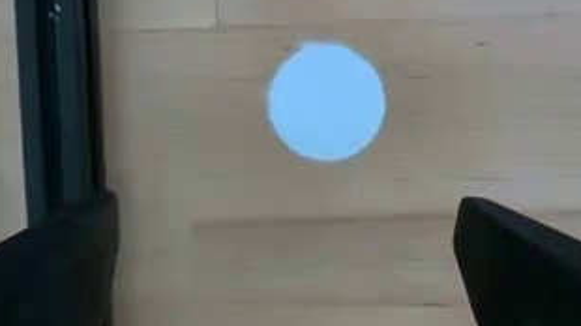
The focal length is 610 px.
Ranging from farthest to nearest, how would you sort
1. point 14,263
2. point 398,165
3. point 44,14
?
point 398,165
point 44,14
point 14,263

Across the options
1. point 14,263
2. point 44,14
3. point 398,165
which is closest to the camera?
point 14,263

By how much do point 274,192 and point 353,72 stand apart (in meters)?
0.077

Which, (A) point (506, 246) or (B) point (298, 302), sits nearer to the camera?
(A) point (506, 246)

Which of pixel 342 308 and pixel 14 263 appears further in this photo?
pixel 342 308

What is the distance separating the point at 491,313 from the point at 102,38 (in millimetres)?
147

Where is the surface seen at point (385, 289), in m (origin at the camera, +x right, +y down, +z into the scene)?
(0.030, 0.041, 0.204)

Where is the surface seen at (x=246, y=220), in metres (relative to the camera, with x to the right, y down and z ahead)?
(-0.015, 0.019, 0.201)

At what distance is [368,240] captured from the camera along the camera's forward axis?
7.93 inches

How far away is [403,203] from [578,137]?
0.185 feet

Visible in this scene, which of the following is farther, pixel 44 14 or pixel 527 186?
pixel 527 186

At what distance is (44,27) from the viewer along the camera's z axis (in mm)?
178

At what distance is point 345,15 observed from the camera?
0.622 feet

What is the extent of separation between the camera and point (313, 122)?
13.2 centimetres

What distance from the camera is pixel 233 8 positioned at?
0.190 meters

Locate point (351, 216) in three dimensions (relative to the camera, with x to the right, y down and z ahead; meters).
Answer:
(0.019, 0.017, 0.200)

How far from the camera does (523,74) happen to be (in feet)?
0.628

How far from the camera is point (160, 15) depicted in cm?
19.1

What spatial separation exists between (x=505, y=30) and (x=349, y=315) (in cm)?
10.3

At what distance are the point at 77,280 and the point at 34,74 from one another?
0.386 feet

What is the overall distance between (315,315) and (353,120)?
9.5 centimetres

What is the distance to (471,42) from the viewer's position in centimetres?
19.0

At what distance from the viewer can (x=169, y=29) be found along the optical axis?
0.629 ft
